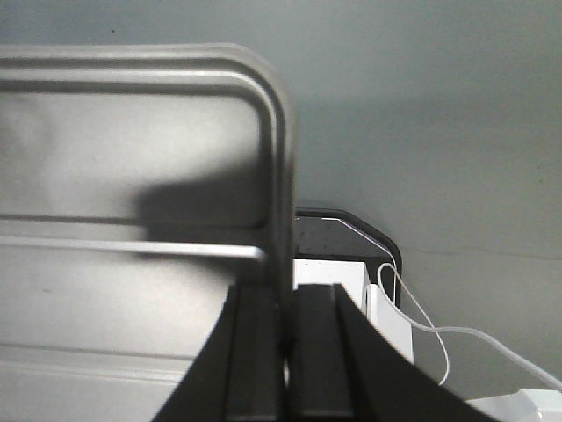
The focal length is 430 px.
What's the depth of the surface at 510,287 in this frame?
102.4 cm

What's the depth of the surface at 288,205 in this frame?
12.9 cm

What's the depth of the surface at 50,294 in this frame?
15.4 cm

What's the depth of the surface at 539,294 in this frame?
103.8 cm

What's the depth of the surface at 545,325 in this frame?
117.9 cm

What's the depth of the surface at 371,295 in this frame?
102.9 cm

